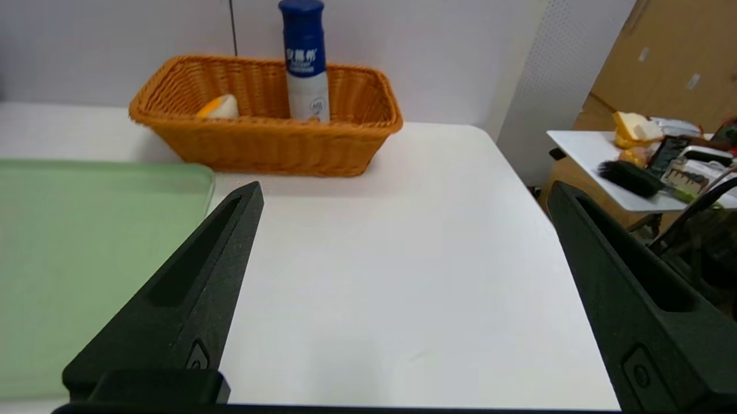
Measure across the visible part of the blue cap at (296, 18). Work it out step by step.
Real size ≈ 3.9 cm
Edge pixels: (283, 18), (320, 18)
Size in pixels = 320 - 283 = 37 px
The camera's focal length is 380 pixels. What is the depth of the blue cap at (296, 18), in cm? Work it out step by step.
Depth = focal length * real size / size in pixels = 380 * 3.9 / 37 = 40.1 cm
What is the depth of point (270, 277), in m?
0.348
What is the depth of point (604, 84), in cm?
268.4
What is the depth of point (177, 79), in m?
0.482
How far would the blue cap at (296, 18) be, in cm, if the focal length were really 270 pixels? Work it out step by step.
Depth = focal length * real size / size in pixels = 270 * 3.9 / 37 = 28.5 cm
